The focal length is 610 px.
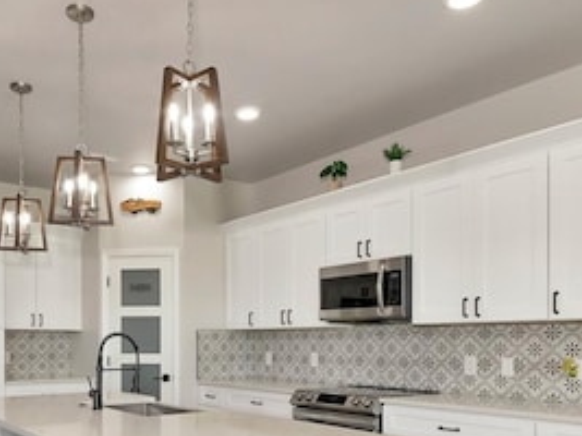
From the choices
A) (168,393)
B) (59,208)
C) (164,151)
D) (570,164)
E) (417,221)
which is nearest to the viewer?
(164,151)

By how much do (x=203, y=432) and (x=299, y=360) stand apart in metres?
3.13

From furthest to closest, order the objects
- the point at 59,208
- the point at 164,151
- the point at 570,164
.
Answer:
the point at 570,164 → the point at 59,208 → the point at 164,151

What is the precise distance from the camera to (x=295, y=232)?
5.01m

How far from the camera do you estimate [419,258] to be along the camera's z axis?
13.3 feet

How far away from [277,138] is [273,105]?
0.69 metres

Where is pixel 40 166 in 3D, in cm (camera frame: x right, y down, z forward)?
(-219, -44, 515)

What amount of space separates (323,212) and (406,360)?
1253mm

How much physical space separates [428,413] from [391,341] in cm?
105

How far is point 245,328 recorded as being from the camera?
537 cm

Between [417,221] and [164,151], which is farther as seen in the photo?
[417,221]

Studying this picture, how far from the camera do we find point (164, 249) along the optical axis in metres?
5.43

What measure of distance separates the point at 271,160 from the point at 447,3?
8.50 ft

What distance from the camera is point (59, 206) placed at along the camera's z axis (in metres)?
2.71

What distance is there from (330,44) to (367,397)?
82.5 inches

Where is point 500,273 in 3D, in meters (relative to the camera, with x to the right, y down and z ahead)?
(1.14, 0.34, 3.63)

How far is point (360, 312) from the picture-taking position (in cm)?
432

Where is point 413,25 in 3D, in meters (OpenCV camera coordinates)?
(0.54, -0.88, 3.19)

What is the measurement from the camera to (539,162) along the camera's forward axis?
11.6 ft

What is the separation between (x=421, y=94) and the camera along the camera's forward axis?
408 cm

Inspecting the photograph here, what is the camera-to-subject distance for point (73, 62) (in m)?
3.31

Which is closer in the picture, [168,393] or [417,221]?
[417,221]
